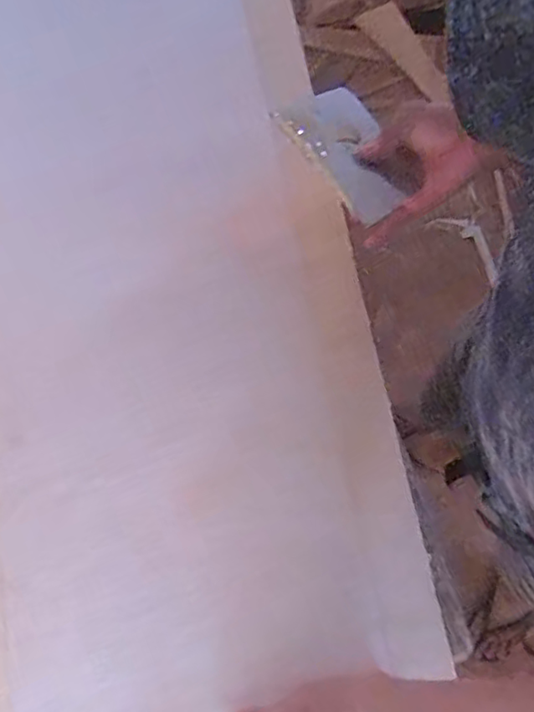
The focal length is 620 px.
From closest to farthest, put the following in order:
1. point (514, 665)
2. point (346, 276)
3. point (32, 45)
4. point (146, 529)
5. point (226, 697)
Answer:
1. point (226, 697)
2. point (146, 529)
3. point (346, 276)
4. point (32, 45)
5. point (514, 665)

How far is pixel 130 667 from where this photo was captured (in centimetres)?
53.4

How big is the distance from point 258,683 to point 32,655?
19.7 cm

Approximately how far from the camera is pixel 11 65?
77.6 centimetres

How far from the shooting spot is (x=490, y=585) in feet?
4.285

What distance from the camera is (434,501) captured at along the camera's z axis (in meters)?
1.285

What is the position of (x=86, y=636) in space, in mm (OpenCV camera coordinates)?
(-158, 246, 546)

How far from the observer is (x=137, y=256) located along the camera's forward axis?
2.151 ft

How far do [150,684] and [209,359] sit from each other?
29.8 centimetres

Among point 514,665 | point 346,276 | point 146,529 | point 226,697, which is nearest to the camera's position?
point 226,697

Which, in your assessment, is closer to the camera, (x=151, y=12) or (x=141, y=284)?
(x=141, y=284)

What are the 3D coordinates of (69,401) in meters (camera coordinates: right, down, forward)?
(-0.192, 0.044, 0.607)

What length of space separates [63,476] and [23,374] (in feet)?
0.352

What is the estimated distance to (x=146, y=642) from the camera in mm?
542

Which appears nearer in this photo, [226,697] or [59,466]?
[226,697]

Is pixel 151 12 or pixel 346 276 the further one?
pixel 151 12

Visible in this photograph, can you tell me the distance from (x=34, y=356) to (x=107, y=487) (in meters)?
0.148

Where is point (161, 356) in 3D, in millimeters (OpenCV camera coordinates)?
(-107, 1, 630)

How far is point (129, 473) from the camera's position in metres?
0.592

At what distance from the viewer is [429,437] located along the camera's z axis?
131.5 cm

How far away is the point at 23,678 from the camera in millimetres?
533

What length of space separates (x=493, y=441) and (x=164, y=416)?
319mm

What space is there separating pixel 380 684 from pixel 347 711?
0.107 ft
